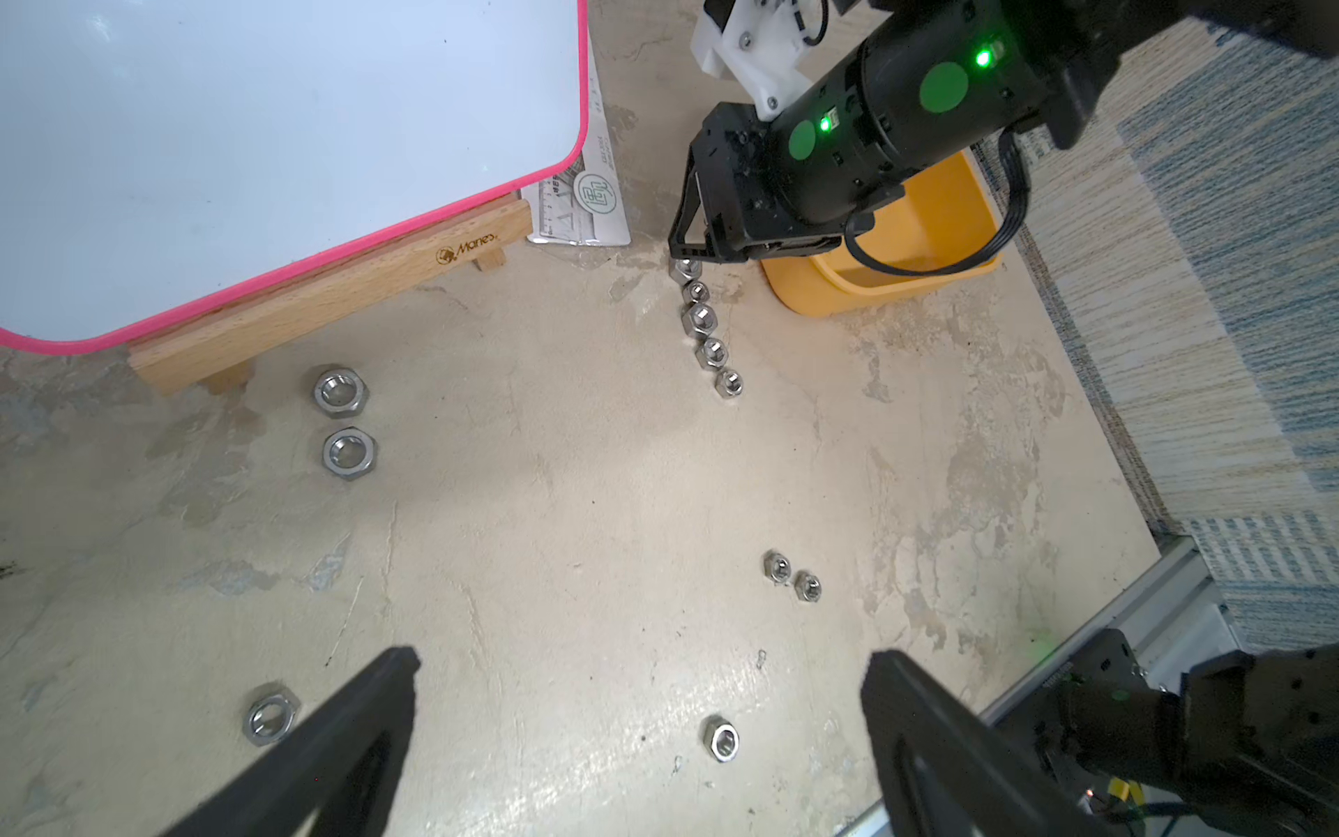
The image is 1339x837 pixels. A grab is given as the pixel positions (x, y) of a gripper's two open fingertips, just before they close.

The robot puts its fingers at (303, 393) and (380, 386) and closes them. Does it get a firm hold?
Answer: Yes

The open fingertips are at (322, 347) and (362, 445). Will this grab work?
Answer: No

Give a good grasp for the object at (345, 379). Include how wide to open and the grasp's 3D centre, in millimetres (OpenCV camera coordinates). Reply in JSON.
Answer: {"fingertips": [[299, 422], [384, 374]], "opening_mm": 46, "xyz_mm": [-170, -5, 259]}

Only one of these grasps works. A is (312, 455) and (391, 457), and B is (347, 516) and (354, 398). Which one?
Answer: A

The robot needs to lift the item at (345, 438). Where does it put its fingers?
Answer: [[312, 488], [389, 423]]

